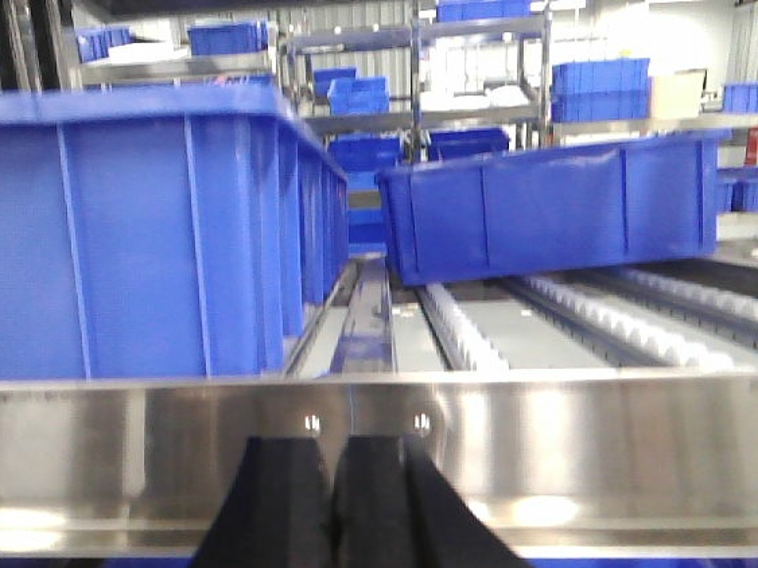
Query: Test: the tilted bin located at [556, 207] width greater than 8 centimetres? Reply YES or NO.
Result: YES
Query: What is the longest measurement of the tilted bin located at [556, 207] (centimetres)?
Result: 45.6
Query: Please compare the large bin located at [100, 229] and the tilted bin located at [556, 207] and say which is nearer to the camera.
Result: large bin
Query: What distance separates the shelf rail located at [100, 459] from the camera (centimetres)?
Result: 36.0
